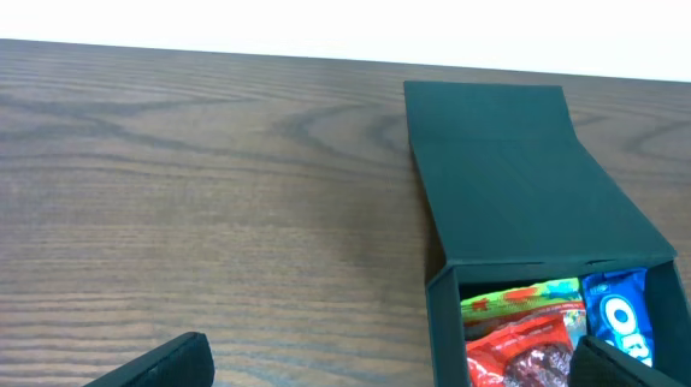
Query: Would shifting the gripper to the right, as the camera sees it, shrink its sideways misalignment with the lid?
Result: Yes.
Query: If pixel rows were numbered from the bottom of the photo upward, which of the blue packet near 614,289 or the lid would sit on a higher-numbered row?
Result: The lid.
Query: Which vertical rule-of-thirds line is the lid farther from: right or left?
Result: Left.
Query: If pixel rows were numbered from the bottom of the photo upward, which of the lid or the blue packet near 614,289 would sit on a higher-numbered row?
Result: The lid.
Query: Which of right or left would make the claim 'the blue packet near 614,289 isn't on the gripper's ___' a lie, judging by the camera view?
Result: Right.
